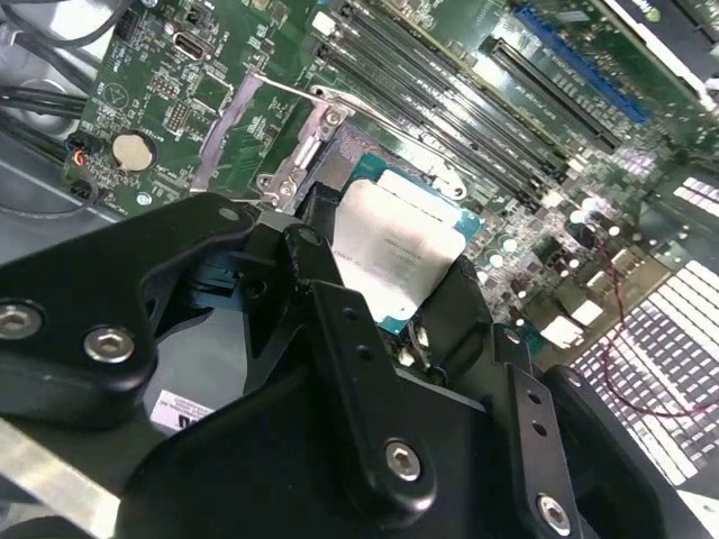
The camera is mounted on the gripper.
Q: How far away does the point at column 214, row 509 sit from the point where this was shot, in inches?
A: 2.1 in
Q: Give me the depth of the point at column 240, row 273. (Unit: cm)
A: 10.6 cm
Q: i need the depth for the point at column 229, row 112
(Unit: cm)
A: 17.7 cm
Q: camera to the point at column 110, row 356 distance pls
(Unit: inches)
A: 2.4 in
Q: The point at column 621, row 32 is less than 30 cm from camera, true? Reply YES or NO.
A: YES
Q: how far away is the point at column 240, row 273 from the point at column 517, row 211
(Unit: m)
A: 0.203 m
